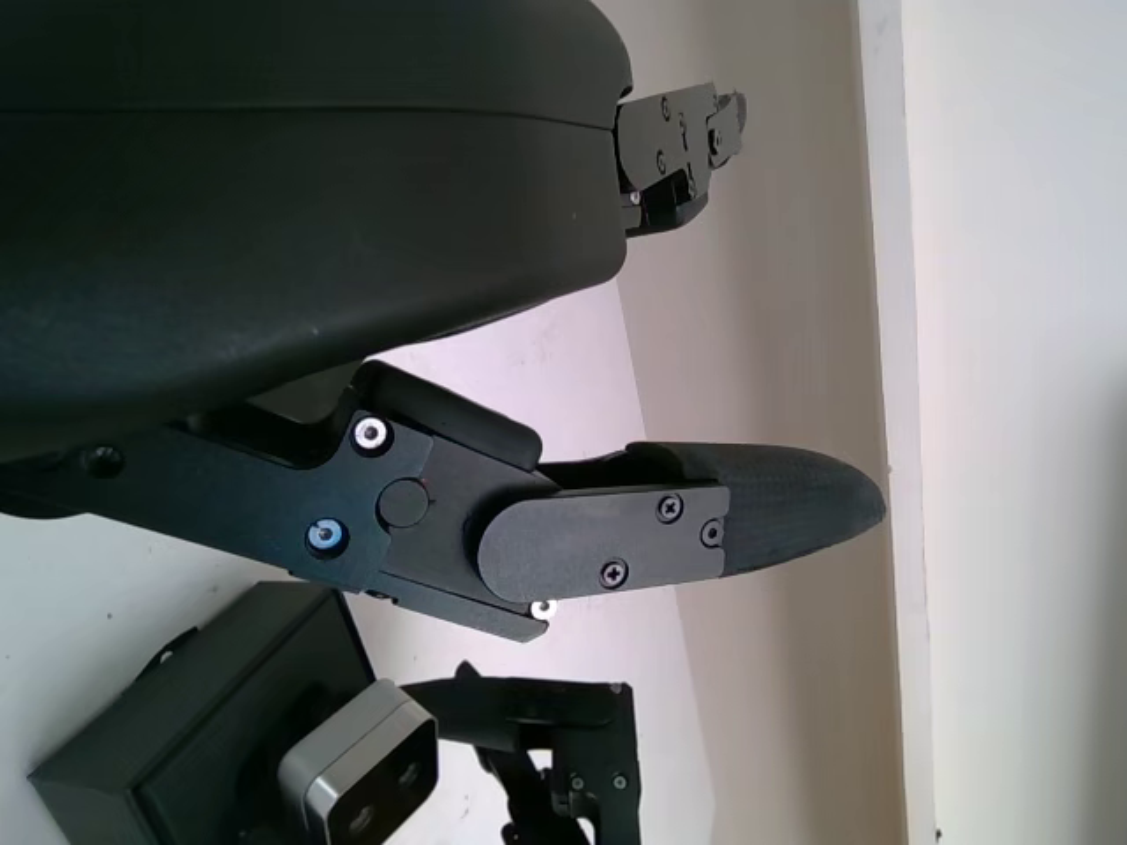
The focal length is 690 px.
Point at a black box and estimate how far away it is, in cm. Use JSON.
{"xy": [173, 766], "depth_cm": 16.5}
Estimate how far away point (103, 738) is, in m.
0.176
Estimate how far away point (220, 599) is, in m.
0.229
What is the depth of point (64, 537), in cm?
18.4
